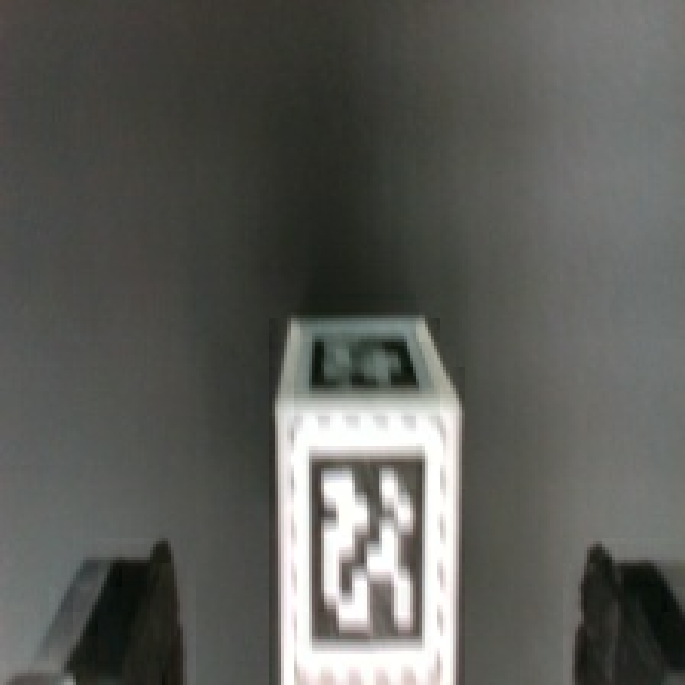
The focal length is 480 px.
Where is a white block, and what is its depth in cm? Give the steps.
Pixel: (368, 411)
Endpoints: (279, 501), (457, 501)
Size in pixels = 457 - 279 = 178 px
Actual size ≈ 3.0 cm
Distance = focal length · actual size / size in pixels = 480 · 3.0 / 178 = 8.1 cm
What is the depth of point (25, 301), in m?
0.106
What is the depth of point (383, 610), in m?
0.084
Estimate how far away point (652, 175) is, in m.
0.109
